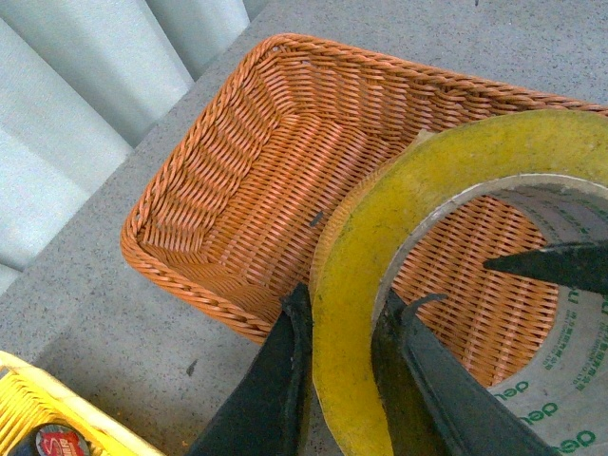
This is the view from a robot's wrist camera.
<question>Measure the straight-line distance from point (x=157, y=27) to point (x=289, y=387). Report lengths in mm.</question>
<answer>419 millimetres or so.</answer>
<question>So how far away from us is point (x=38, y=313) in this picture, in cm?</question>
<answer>The depth is 33.8 centimetres.</answer>
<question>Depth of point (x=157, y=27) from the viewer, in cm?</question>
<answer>It's roughly 38.0 centimetres from the lens.</answer>
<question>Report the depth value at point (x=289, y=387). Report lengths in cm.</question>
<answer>Roughly 6.6 centimetres from the viewpoint.</answer>
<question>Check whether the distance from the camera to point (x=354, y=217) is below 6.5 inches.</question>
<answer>yes</answer>
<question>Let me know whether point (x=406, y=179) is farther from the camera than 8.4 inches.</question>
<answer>no</answer>
